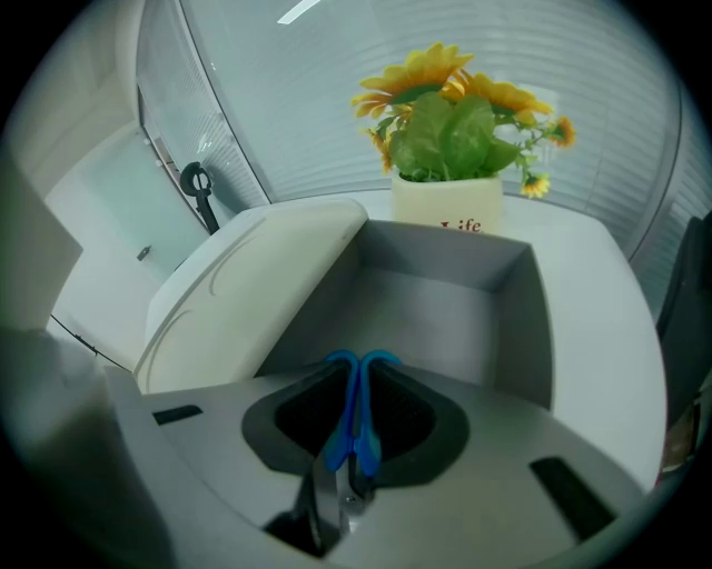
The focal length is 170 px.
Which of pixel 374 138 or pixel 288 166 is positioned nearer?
pixel 374 138

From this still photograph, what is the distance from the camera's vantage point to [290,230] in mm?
132

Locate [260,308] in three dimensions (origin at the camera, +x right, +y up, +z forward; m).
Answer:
(-0.052, -0.014, 0.084)

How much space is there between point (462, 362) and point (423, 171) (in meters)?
0.149

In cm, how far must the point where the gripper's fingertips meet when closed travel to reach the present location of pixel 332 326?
4.0

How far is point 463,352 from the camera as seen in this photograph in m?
0.101

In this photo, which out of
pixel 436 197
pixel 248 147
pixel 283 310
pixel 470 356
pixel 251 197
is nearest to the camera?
pixel 283 310

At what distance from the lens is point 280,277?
0.096 meters

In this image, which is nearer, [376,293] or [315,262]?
[315,262]

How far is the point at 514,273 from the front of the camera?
0.092 meters

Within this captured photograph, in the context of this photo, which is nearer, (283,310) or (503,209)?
(283,310)

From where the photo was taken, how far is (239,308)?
0.296ft

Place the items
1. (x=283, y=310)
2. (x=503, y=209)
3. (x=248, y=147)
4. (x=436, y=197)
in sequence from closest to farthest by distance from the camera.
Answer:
(x=283, y=310)
(x=436, y=197)
(x=503, y=209)
(x=248, y=147)

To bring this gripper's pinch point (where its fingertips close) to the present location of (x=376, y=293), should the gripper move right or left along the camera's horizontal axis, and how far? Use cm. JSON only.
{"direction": "right", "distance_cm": 2.4}

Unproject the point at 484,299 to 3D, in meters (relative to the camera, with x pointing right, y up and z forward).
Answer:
(0.104, -0.014, 0.120)

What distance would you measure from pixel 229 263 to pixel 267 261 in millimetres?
54

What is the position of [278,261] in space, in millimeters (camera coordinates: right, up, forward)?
(-53, 14, 108)

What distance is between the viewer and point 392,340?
12.1 cm

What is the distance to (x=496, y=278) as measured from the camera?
10.8 cm

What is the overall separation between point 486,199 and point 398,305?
0.119 m

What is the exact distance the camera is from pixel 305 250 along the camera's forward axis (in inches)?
4.20

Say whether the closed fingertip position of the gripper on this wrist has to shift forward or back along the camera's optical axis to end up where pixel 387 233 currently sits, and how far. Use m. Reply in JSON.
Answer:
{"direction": "forward", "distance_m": 0.021}

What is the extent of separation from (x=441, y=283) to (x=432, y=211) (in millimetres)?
63

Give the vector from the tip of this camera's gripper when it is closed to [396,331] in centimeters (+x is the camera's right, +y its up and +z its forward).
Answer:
(3.7, 1.5, 1.8)

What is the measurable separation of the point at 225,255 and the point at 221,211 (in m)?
1.113

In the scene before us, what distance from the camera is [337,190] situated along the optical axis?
0.410 m

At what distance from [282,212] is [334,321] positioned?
12.7cm
